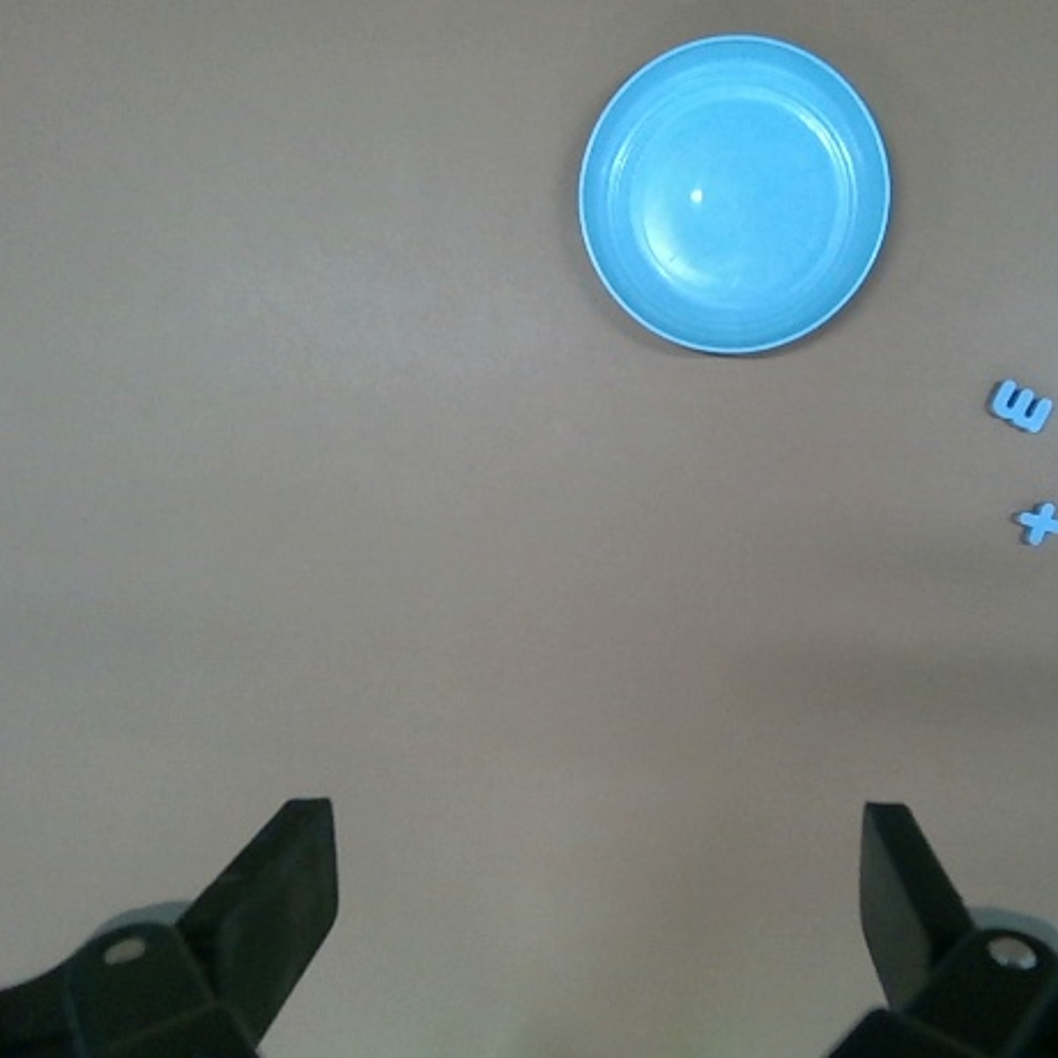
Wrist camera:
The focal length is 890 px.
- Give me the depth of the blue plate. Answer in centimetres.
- 59.0 cm
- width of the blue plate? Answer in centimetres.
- 19.9 cm
